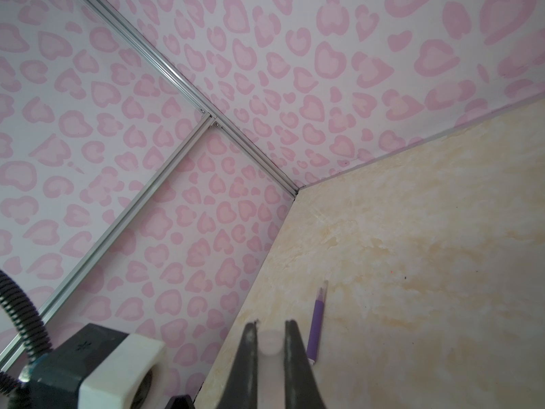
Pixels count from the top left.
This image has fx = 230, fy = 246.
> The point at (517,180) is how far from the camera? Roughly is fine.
0.31 meters
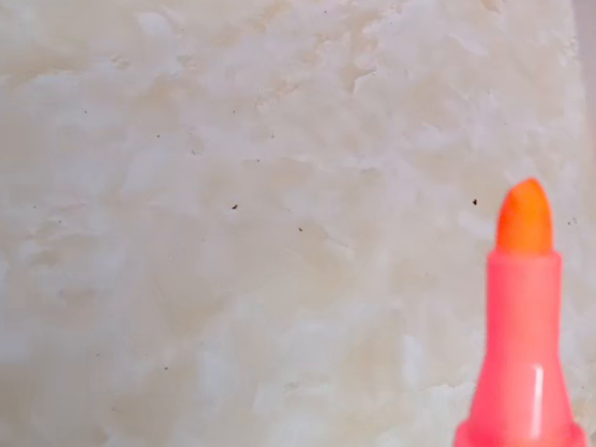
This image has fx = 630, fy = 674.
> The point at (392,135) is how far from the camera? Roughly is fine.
0.36 meters
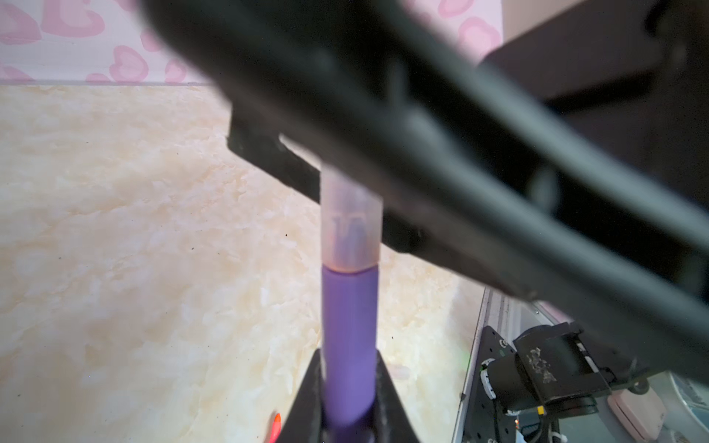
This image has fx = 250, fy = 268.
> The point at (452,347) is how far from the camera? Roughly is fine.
0.40 meters
